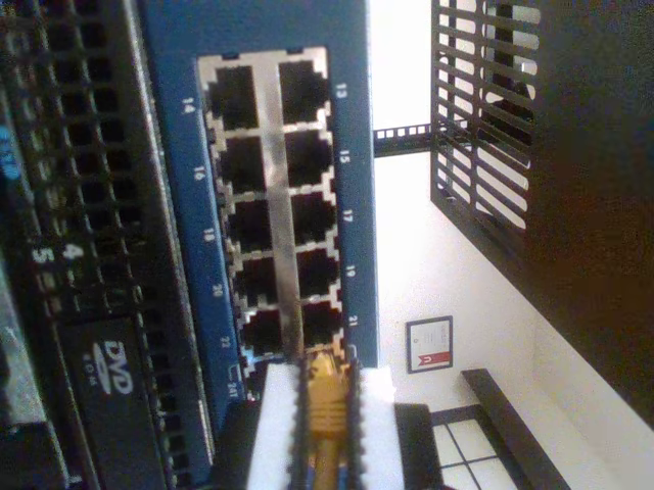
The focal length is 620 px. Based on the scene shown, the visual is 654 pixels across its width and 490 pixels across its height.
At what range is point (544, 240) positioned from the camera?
0.385 metres

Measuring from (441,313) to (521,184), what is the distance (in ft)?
12.684

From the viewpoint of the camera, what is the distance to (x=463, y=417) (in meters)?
4.419

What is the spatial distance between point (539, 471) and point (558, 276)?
3.942 meters

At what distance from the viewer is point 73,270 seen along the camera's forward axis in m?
0.119

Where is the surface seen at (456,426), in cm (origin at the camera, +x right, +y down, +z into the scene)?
(83.9, 126.7, 431.3)

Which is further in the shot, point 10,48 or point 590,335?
point 590,335

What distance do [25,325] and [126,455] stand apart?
38mm

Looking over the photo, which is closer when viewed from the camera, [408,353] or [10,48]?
[10,48]

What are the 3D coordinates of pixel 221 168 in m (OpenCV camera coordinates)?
(-0.023, -0.015, 0.129)

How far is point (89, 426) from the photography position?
0.439 feet

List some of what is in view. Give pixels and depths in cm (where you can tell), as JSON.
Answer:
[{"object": "blue switch", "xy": [353, 184], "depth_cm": 13.7}, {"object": "cable", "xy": [325, 393]}]

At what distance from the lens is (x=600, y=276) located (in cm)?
32.8

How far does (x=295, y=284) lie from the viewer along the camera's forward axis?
0.144m

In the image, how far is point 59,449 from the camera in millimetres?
134

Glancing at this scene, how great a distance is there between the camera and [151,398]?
134 mm

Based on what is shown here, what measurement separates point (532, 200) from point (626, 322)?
0.109m

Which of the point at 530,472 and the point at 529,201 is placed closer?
the point at 529,201
